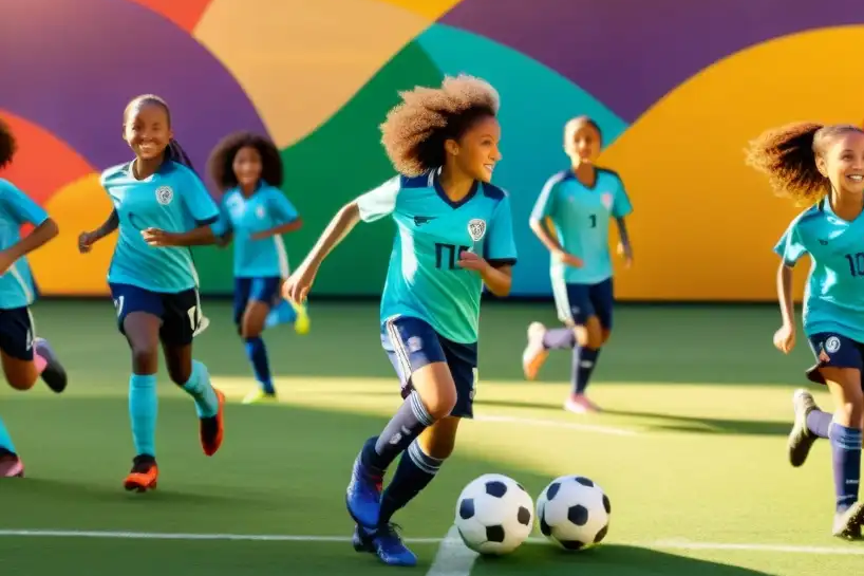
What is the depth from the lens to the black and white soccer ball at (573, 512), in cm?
542.2
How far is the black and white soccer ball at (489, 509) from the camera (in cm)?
529.7
